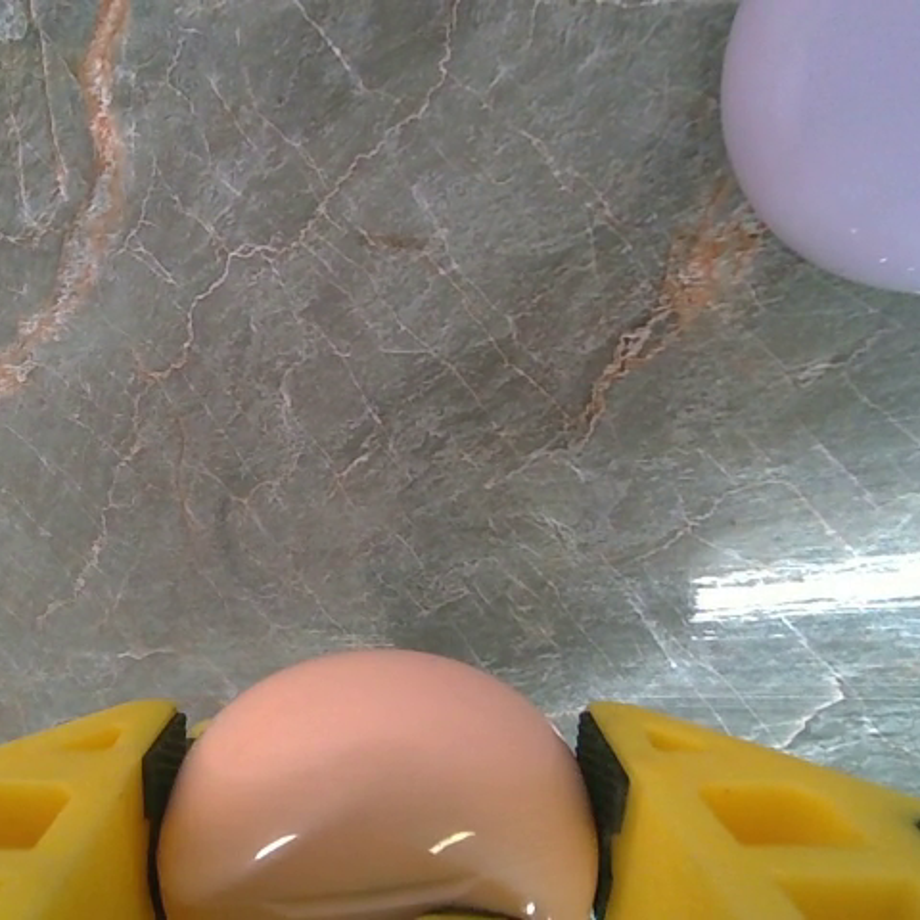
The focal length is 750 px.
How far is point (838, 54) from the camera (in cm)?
7.6
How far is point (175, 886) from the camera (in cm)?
7.2
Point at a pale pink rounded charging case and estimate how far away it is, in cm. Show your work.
Pixel: (386, 784)
Opposite edges: (175, 784), (581, 784)
Size in the image = 581 − 175 = 406 px
Actual size ≈ 4.2 cm
Distance from the camera = focal length × actual size ÷ size in the image = 750 × 4.2 ÷ 406 = 7.8 cm
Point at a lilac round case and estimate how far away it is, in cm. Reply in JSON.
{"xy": [855, 100], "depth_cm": 7.7}
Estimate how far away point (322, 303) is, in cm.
13.8
